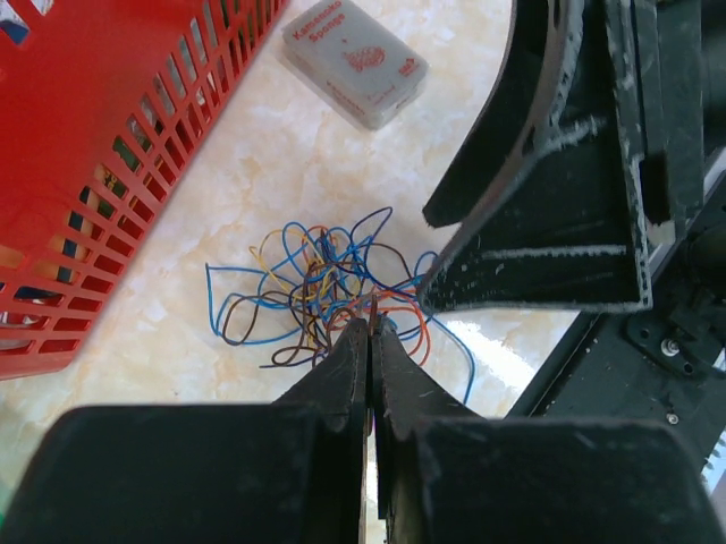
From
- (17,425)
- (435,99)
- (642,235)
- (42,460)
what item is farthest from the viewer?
(435,99)

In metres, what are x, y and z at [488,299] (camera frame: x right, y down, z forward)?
(0.044, 0.010, 0.165)

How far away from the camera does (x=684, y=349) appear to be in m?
0.334

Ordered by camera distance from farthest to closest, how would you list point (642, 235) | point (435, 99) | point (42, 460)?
point (435, 99) → point (642, 235) → point (42, 460)

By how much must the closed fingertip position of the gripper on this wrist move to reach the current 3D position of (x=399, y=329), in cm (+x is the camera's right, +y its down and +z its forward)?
(2.2, 2.4, 18.7)

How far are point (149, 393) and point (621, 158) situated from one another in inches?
12.45

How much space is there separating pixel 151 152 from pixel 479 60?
294mm

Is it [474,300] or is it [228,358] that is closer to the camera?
[474,300]

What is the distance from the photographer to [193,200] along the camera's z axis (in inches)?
13.71

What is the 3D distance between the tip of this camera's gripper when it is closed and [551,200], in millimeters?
71

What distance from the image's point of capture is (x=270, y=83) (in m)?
0.381

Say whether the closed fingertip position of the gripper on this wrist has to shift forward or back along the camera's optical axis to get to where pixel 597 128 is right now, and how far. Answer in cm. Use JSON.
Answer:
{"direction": "back", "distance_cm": 3.0}

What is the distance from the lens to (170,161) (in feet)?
1.019

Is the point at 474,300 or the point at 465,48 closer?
the point at 474,300

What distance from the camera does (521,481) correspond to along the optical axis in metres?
0.030

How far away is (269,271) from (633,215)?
0.862 feet

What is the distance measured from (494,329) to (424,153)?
0.513ft

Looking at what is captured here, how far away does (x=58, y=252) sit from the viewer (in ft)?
0.773

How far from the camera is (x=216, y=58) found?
0.310 m

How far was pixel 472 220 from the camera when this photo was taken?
15.2 centimetres

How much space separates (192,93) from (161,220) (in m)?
0.101

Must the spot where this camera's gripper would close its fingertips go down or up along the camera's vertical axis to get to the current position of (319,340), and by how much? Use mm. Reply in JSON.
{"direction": "down", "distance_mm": 31}

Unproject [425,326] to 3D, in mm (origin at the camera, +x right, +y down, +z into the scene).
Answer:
(43, 41, 337)

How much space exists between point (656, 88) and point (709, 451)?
1.082 feet

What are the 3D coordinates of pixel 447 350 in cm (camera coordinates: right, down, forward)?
(5.9, 5.9, 33.5)

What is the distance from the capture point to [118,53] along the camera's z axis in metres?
0.213

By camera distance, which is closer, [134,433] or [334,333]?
[134,433]
